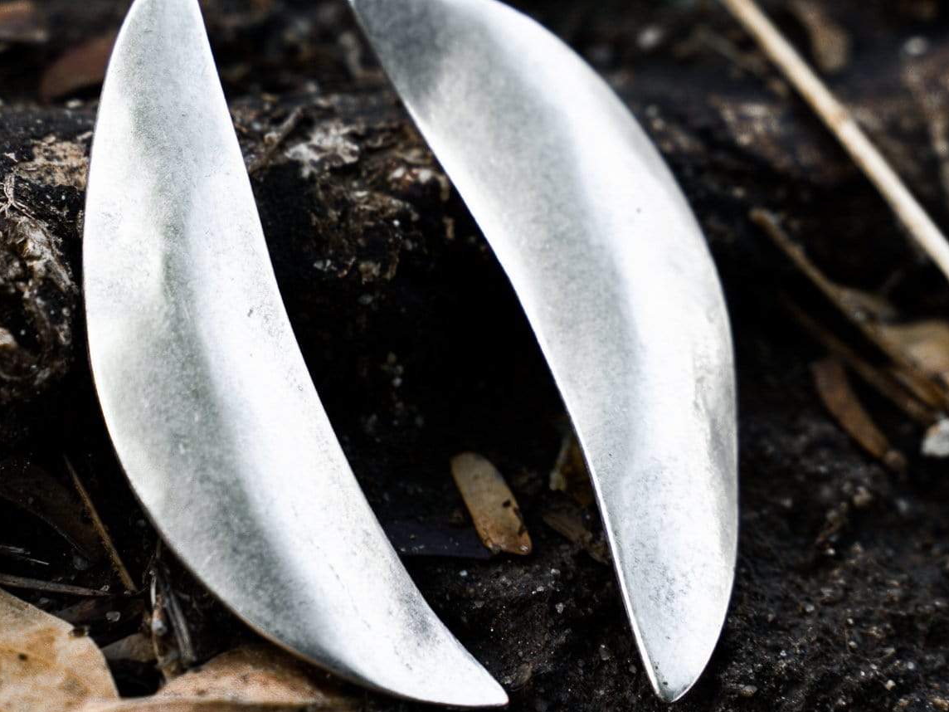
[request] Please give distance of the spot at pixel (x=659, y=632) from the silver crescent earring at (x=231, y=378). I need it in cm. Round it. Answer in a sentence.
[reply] Taking depth into account, the spot at pixel (x=659, y=632) and the silver crescent earring at (x=231, y=378) are 4 centimeters apart.
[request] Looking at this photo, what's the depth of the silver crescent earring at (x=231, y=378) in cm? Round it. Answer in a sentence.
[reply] In this image, the depth of the silver crescent earring at (x=231, y=378) is roughly 17 centimeters.
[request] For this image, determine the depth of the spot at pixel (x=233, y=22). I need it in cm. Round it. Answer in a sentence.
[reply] Relative to the camera, the spot at pixel (x=233, y=22) sits at a depth of 21 centimeters.
